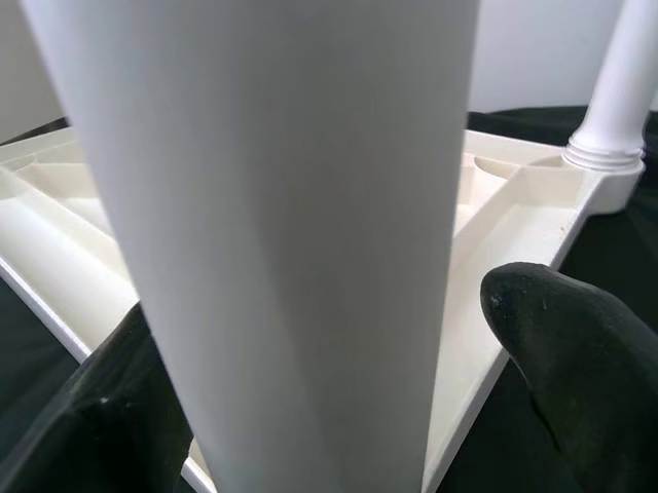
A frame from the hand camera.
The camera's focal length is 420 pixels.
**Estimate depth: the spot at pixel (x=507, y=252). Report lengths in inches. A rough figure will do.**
10 inches

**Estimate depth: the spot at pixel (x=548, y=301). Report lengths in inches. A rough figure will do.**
3 inches

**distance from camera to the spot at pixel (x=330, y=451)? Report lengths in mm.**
63 millimeters

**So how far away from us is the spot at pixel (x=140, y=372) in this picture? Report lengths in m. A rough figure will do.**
0.06 meters

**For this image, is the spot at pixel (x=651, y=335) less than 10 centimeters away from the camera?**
yes

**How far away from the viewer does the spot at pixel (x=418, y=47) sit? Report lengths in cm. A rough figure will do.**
4 centimeters

